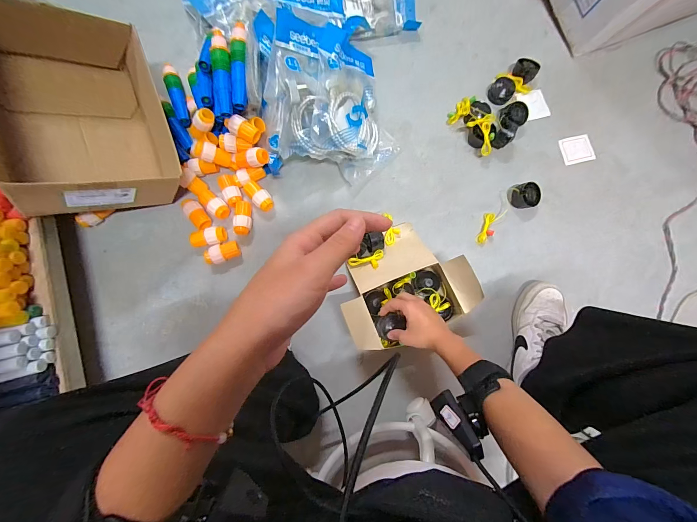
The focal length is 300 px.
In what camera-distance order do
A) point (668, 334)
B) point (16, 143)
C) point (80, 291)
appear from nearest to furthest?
point (668, 334) < point (16, 143) < point (80, 291)

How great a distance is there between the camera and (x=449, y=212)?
63.4 centimetres

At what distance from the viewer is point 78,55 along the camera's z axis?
53.9 cm

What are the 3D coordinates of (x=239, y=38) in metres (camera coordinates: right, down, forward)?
(-0.198, -0.405, 0.545)

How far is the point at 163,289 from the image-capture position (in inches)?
23.50

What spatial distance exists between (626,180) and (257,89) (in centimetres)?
77.9

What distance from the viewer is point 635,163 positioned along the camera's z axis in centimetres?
63.9

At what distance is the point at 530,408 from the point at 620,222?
1.886 feet

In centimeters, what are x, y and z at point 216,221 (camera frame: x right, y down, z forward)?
(-27.4, -8.1, 62.4)

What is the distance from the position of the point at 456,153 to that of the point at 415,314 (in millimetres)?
388

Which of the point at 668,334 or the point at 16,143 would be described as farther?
the point at 16,143

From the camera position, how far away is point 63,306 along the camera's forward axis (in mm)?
494

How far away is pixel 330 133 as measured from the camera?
563mm

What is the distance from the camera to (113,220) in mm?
602

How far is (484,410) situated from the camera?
0.318 m

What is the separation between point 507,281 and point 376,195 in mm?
319

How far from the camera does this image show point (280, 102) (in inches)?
21.88

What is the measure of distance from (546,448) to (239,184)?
2.001 feet

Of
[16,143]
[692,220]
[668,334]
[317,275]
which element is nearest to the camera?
[317,275]

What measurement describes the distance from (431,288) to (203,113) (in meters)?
0.539

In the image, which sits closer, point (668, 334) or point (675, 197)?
point (668, 334)

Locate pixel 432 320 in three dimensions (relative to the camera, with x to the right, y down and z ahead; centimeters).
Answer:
(12.6, 9.0, 45.3)

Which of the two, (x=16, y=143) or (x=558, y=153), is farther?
(x=558, y=153)
